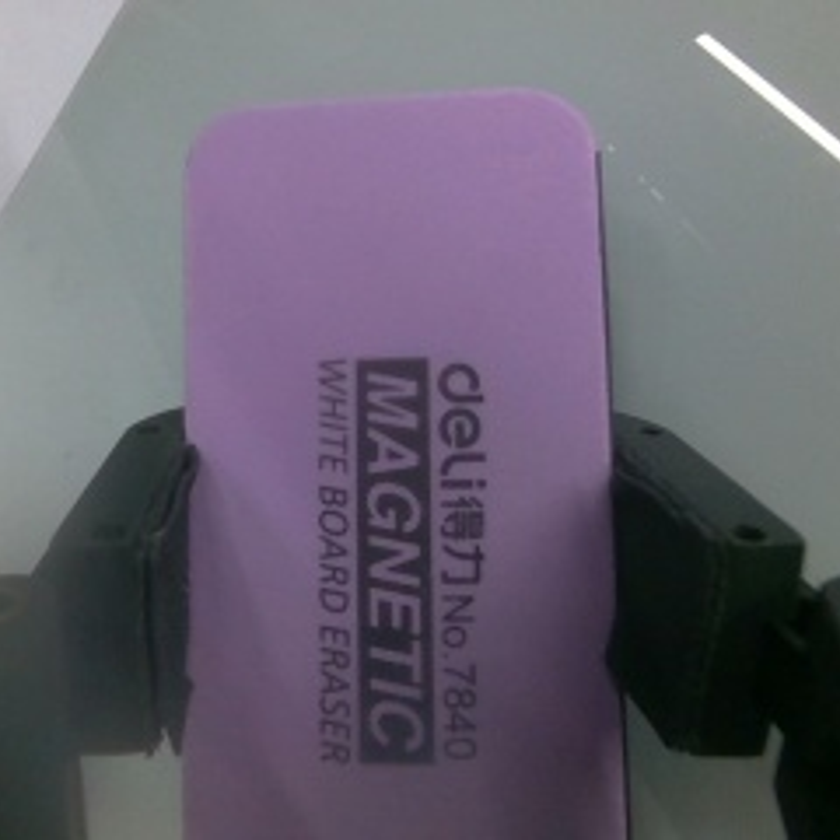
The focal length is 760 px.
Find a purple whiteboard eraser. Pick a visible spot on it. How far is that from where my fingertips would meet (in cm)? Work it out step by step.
Where the fingertips would meet: pixel (380, 463), depth ≈ 11.2 cm
Purple whiteboard eraser: pixel (407, 705), depth ≈ 8.5 cm
Ahead = object depth − fingertip depth = 8.5 − 11.2 = -2.7 cm
Right of the fingertips ≈ 0.1 cm
Down from the fingertips ≈ 2.6 cm
Distance = √(ahead² + right² + down²) = √((-2.7)² + 0.1² + 2.6²) = 3.7 cm
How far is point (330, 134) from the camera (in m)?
0.091
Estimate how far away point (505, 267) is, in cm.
8.6
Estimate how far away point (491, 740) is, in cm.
8.4
